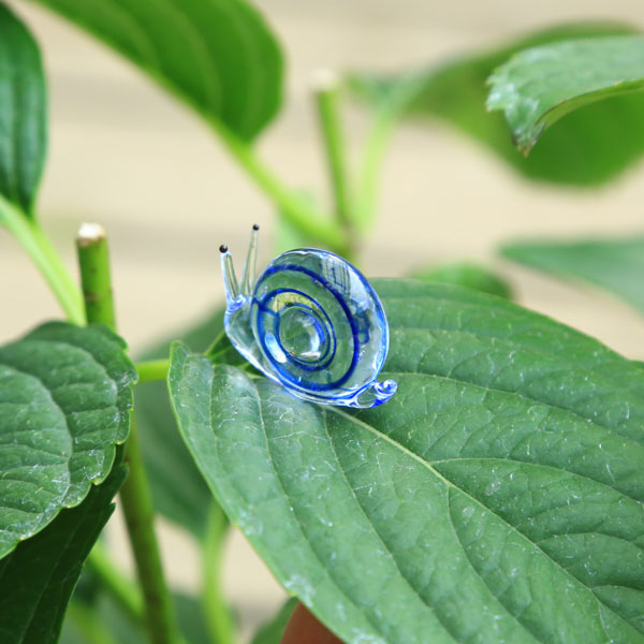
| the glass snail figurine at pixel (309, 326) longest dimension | 27 mm. |
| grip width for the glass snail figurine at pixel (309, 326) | 17 mm. |
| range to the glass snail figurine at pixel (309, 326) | 158 mm. |
